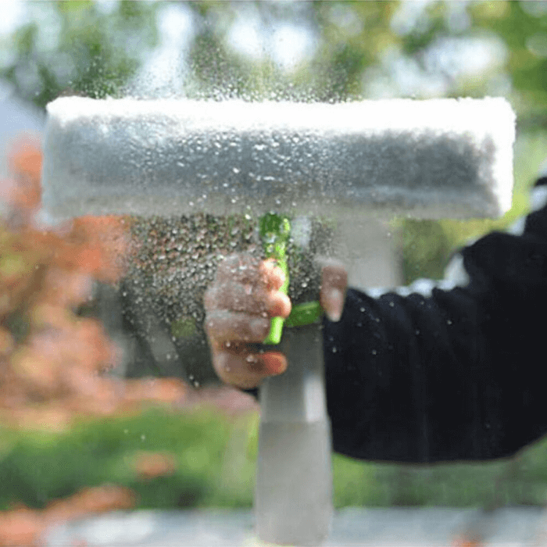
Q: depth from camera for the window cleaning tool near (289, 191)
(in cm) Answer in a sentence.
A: From the viewpoint of this photo, the window cleaning tool near (289, 191) is 92.1 centimetres away.
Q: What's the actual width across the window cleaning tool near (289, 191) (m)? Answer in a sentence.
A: The estimated width of the window cleaning tool near (289, 191) is 0.279 metres.
